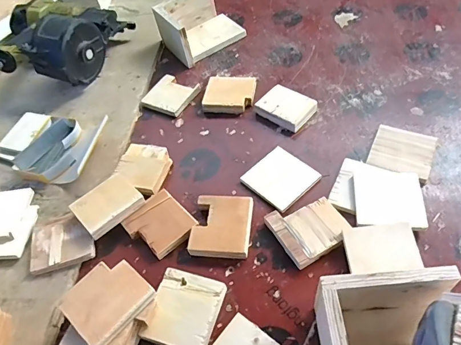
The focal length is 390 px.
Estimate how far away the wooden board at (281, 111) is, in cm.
70.2
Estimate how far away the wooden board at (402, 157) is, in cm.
62.3
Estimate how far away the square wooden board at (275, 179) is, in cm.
61.7
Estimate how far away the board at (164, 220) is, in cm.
58.3
